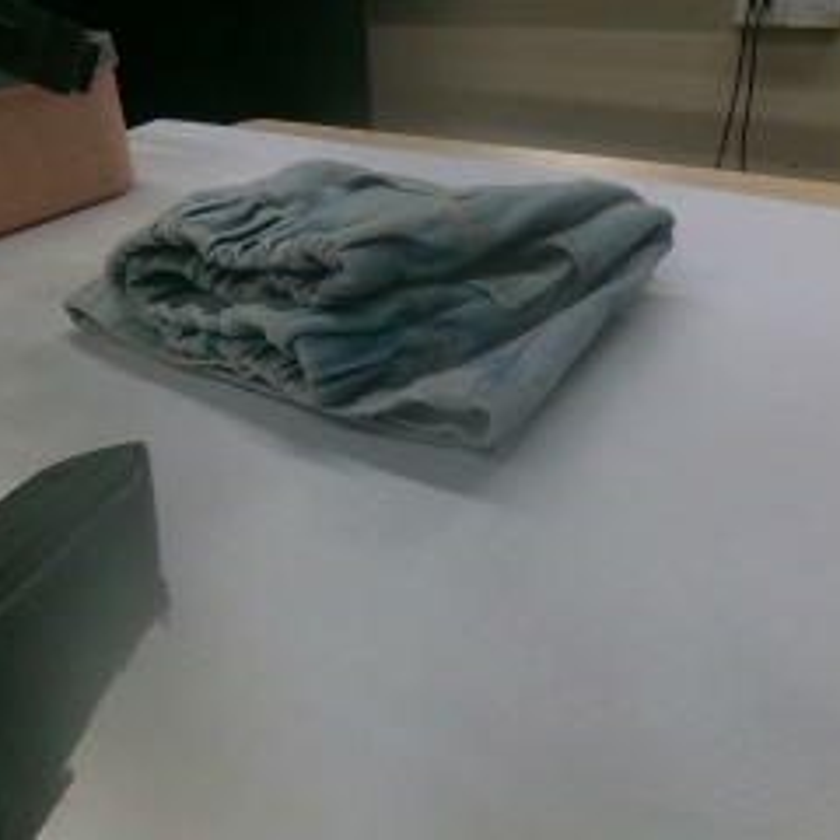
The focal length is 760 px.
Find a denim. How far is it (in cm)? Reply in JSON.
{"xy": [393, 299], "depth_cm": 23.9}
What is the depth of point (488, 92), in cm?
155.2
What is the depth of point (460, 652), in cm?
17.3
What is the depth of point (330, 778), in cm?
15.0
